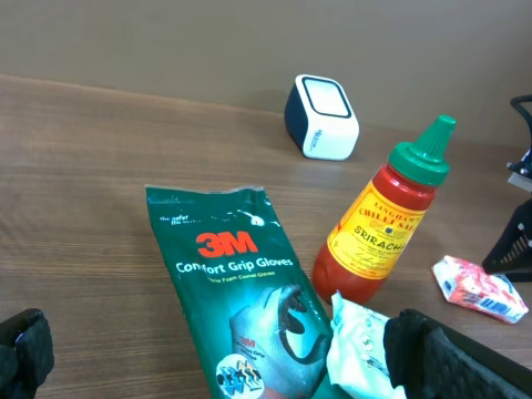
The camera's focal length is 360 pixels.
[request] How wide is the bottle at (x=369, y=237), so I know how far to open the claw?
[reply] Around 4.9 cm across.
